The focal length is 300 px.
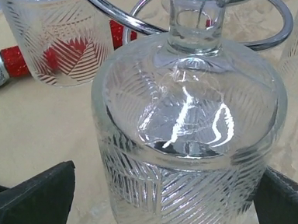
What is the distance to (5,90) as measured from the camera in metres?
0.424

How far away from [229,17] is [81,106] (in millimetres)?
288

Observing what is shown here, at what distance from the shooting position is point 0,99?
415 millimetres

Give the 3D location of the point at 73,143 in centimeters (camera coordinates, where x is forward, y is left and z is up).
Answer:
(35.7, 8.6, -3.6)

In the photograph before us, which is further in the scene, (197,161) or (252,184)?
(252,184)

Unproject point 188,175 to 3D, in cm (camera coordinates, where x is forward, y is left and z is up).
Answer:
(9.2, -1.2, -1.9)

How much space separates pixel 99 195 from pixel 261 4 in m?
0.428

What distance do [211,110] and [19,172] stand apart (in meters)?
0.300

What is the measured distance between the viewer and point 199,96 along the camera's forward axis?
92 mm

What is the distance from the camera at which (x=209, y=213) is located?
10.8 cm

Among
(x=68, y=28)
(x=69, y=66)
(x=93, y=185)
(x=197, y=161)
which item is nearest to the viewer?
(x=197, y=161)

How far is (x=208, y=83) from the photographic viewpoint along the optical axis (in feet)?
0.303

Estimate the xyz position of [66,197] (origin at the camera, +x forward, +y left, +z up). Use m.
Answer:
(0.142, 0.037, -0.040)

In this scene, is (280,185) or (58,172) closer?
(280,185)

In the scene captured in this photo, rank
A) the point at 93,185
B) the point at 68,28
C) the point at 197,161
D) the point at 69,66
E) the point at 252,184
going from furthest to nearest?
1. the point at 93,185
2. the point at 69,66
3. the point at 68,28
4. the point at 252,184
5. the point at 197,161

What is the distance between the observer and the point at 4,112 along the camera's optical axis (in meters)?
0.398

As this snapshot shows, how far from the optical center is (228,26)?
48.5 centimetres

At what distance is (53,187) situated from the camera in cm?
12.6

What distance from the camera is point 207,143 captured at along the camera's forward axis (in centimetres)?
8.9

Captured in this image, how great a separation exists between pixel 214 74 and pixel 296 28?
0.461ft

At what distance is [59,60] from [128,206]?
0.131m

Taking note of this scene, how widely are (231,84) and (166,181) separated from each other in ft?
0.120

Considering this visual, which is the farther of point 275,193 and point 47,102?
point 47,102
